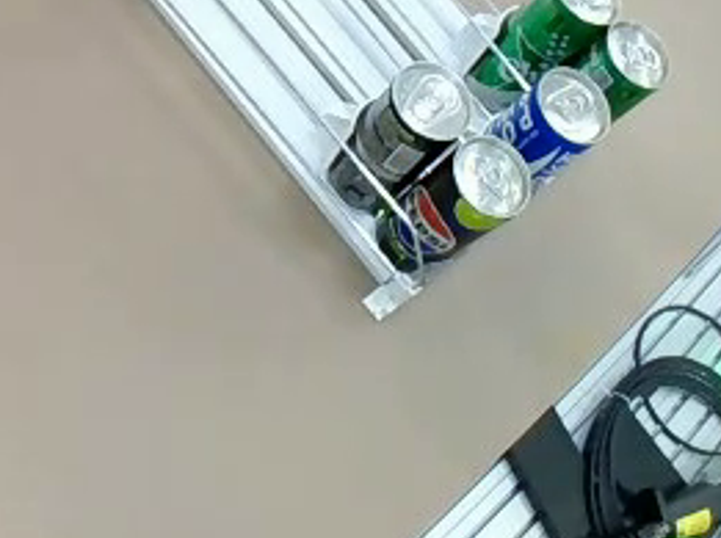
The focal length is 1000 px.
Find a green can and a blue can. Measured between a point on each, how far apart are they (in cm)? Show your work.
Green can: at (625, 64), depth ≈ 60.9 cm
Blue can: at (559, 120), depth ≈ 57.7 cm
Offset across the image ≈ 7.0 cm
Depth offset = 60.9 - 57.7 = 3.2 cm
Straight-line distance = √(offset across the image² + depth offset²) = √(7.0² + 3.2²) = 7.7 cm
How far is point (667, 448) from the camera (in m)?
0.88
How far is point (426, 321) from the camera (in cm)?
67.0
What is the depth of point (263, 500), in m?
0.59
